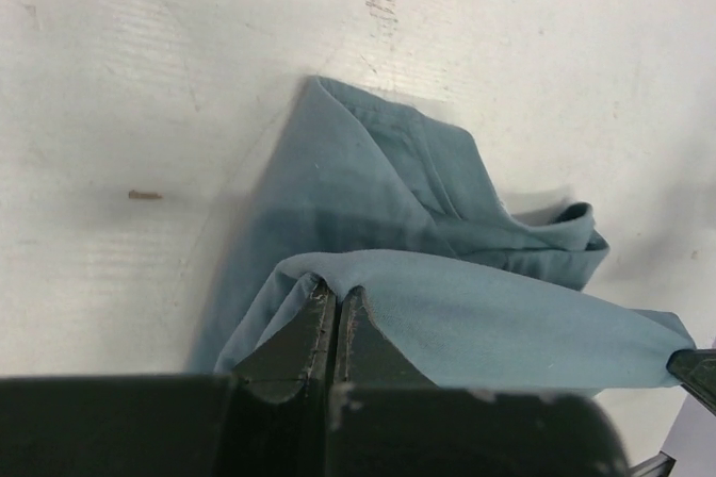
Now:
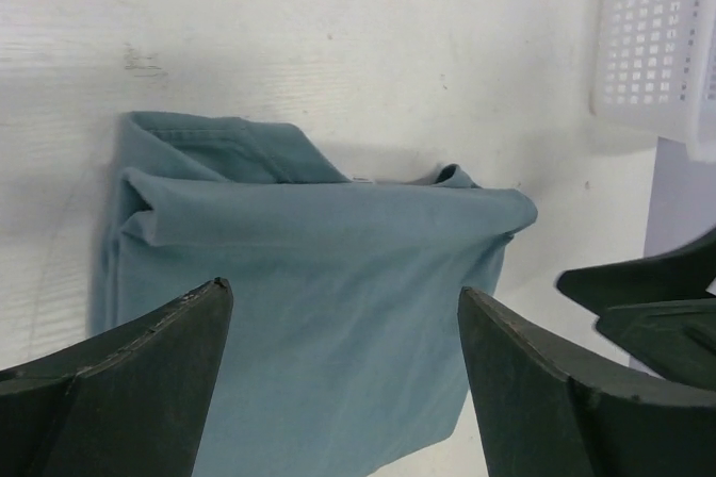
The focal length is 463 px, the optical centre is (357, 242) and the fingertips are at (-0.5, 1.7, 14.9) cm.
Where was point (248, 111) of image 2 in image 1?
[449, 82]
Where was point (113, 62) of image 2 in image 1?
out of view
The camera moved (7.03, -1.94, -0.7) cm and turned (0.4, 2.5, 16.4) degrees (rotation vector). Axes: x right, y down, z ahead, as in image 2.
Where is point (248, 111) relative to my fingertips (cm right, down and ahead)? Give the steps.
Same point in image 1: (449, 82)
Lens distortion: small
Corrected for the turn = (449, 82) rotated by (-0.4, -2.5, -16.4) degrees = (380, 70)
Shift in x = 380 - 248 = 132 px
Pixels from centre = 380 - 357 = 23 px
Depth = (focal length * move right - pixels from centre * move ahead) / shift = (463 * 7.03 - 23 * (-0.7)) / 132 = (3254.89 - (-16.1)) / 132 = 3270.99 / 132 = 24.8 cm
Right of the camera = (x - centre x) * depth / focal length = (248 - 357) * 24.8 / 463 = -5.8 cm
Down from the camera = (y - centre y) * depth / focal length = (111 - 242) * 24.8 / 463 = -7.0 cm
Offset = (right, down, depth) - fingertips = (-5.8, -7.0, 24.8) - (-0.5, 1.7, 14.9) = (-5.3, -8.7, 9.9) cm
Between the fingers? no
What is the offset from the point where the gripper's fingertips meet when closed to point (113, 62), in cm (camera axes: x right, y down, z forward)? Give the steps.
Same point in image 1: out of view, so can't triangulate
Depth ~ 20.3 cm
Right of the camera = (x - centre x) * depth / focal length = (113 - 357) * 20.3 / 463 = -10.7 cm
Down from the camera = (y - centre y) * depth / focal length = (62 - 242) * 20.3 / 463 = -7.9 cm
Offset = (right, down, depth) - fingertips = (-10.7, -7.9, 20.3) - (-0.5, 1.7, 14.9) = (-10.2, -9.6, 5.4) cm
Between the fingers? no
